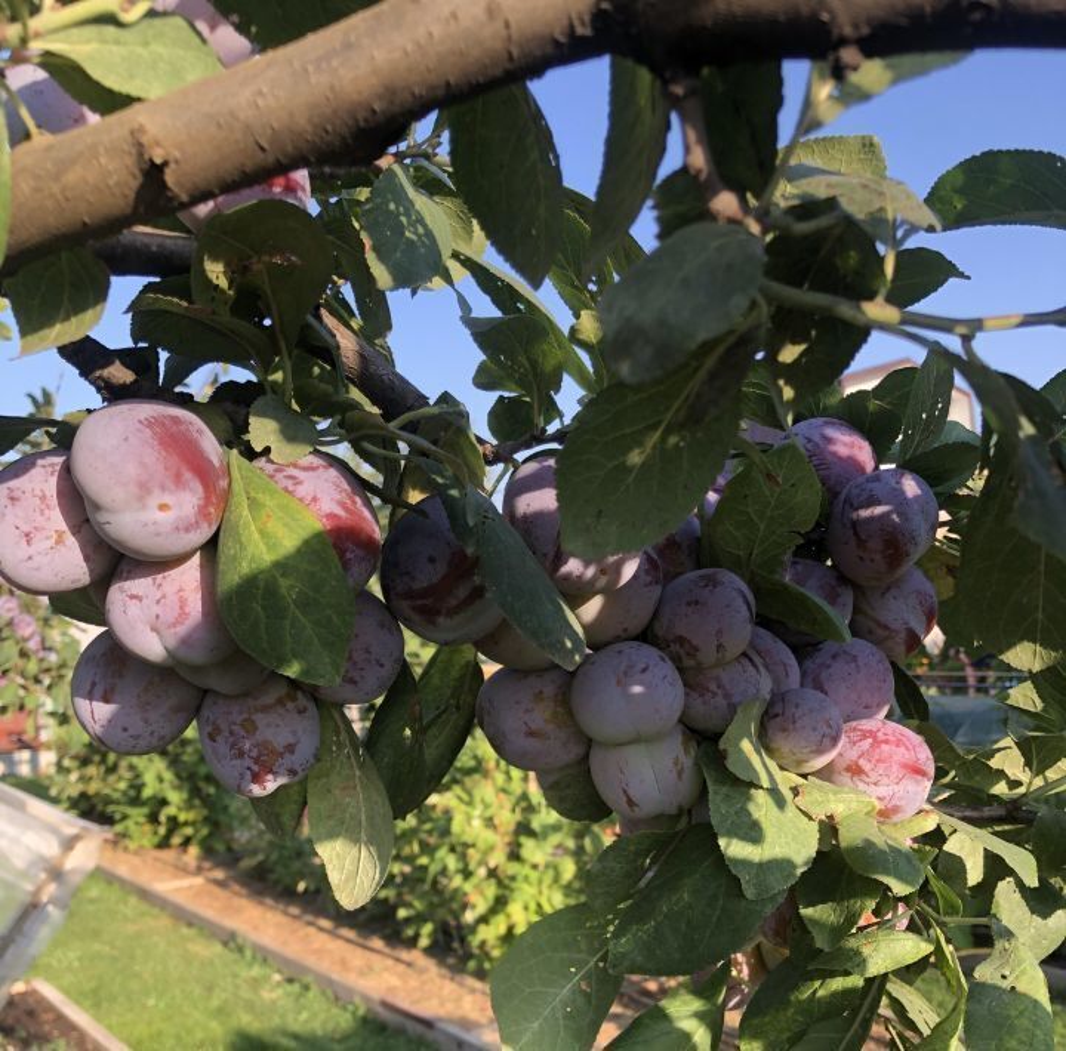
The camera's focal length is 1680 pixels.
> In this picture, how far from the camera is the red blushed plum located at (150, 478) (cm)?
About 42 centimeters.
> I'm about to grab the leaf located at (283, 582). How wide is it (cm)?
About 3 centimeters.
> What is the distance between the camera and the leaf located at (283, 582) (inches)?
About 17 inches.
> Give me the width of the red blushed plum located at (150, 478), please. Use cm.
About 4 centimeters.
